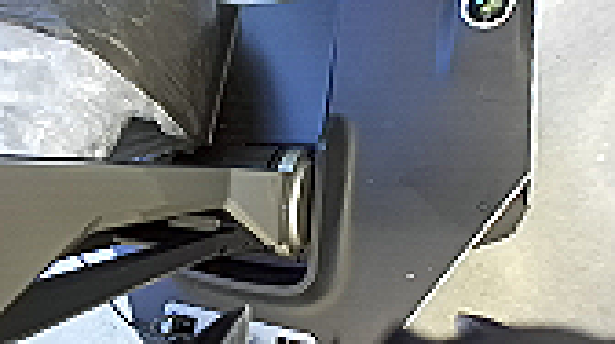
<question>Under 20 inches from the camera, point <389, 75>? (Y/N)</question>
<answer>Y</answer>
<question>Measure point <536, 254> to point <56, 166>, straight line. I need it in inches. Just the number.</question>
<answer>27.7</answer>
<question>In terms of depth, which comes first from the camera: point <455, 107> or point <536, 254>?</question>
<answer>point <455, 107></answer>
